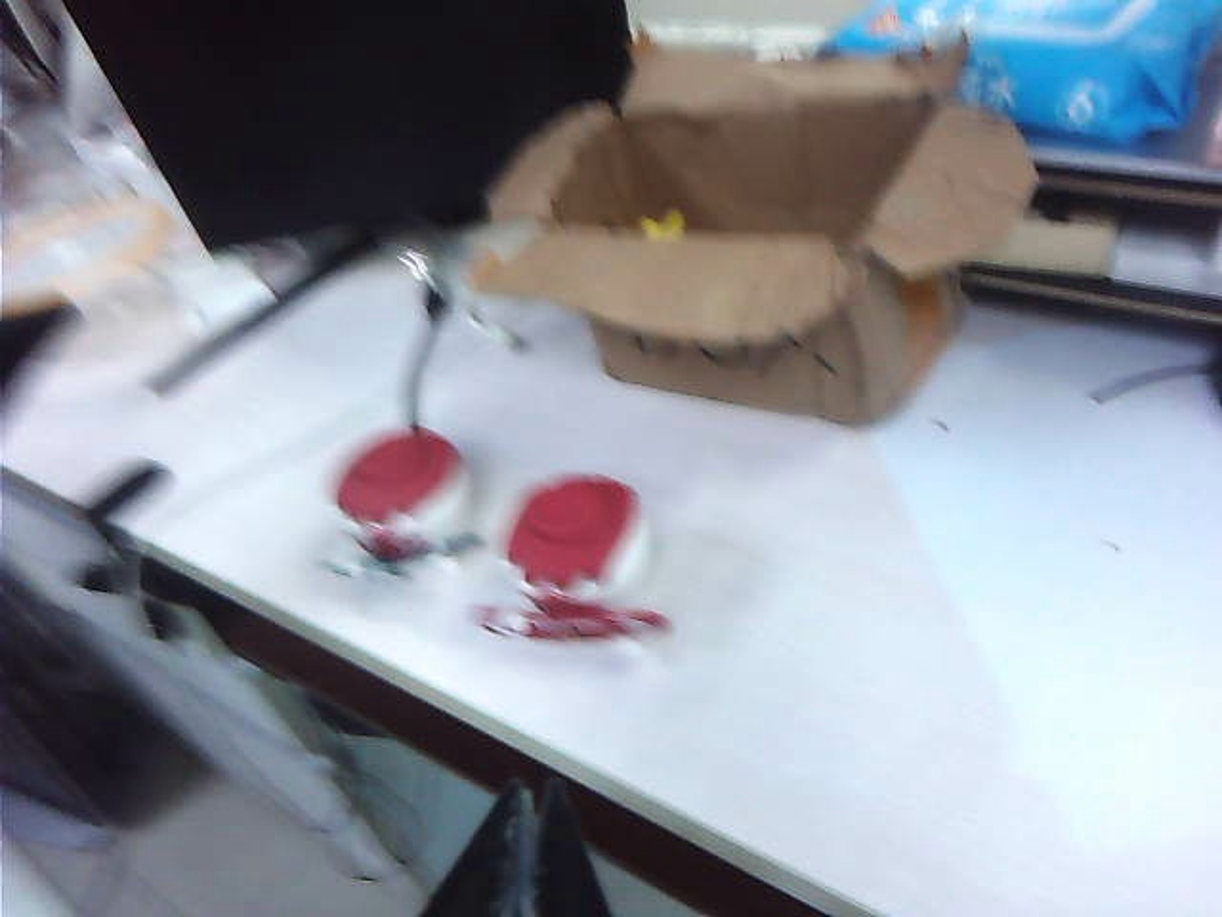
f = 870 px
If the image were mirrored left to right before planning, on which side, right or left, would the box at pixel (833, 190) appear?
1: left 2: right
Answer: 1: left
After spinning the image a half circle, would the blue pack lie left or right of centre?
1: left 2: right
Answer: 1: left
